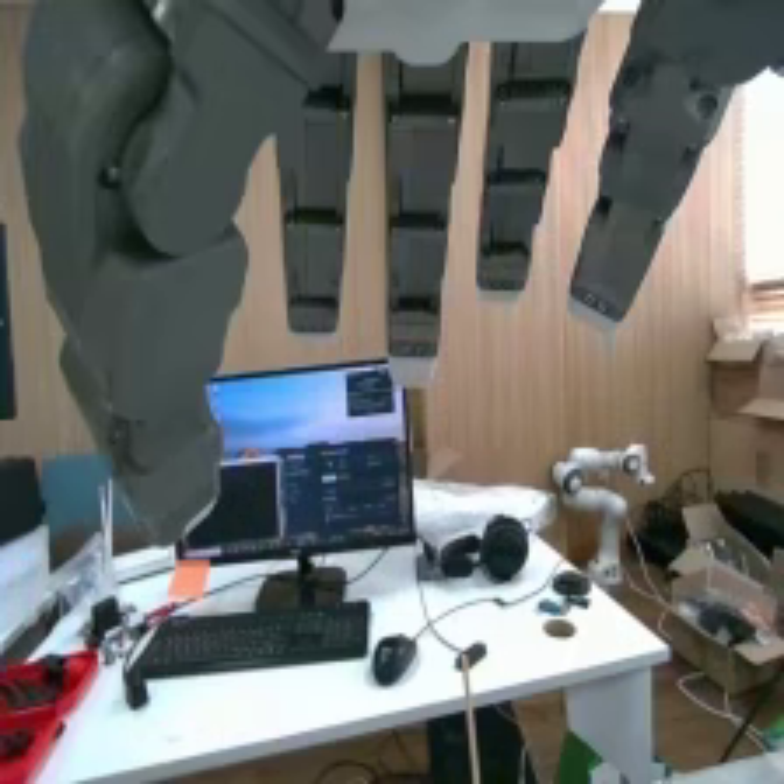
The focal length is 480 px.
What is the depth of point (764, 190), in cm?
298.8
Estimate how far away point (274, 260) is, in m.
2.543
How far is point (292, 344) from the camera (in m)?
2.563
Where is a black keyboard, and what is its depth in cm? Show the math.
Location: (278, 638)
Endpoints: (147, 649), (367, 631)
Apparent size = √((367 − 147)² + (649 − 631)²) = 221 px
Physical size ≈ 42.1 cm
Depth = focal length × physical size / apparent size = 480 × 42.1 / 221 = 91.4 cm
